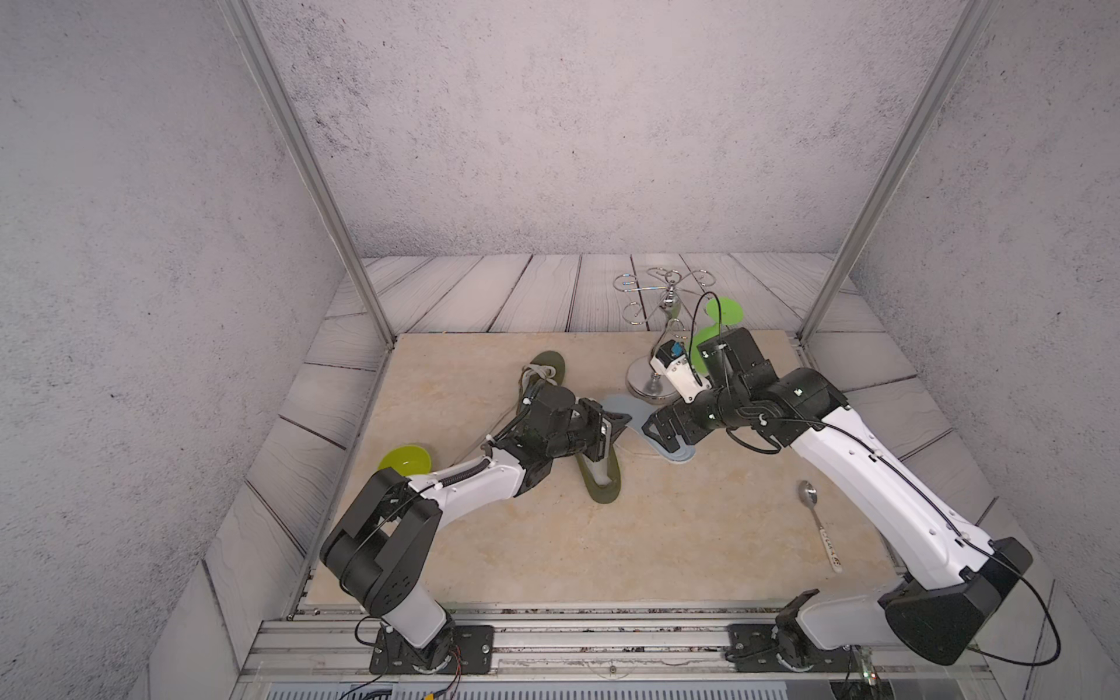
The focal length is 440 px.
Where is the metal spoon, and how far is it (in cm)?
(835, 563), 82.8 cm
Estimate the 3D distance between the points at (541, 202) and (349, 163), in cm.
40.2
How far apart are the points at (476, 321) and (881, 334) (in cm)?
99.3
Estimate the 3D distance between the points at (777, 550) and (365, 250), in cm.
112.2
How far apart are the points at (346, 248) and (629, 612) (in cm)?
99.1
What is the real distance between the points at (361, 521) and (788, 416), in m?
0.473
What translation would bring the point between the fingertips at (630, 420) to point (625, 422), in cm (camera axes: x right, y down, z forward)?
-1.4, 0.1, -3.0
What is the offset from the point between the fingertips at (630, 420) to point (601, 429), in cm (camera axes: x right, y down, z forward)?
-6.1, 0.7, -7.9
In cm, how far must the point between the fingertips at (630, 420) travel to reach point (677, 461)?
14.2
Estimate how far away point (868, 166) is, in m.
0.917
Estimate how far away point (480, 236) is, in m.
1.045
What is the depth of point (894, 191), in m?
0.922
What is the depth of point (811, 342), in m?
1.259
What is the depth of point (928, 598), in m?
0.414
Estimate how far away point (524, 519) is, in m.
0.901
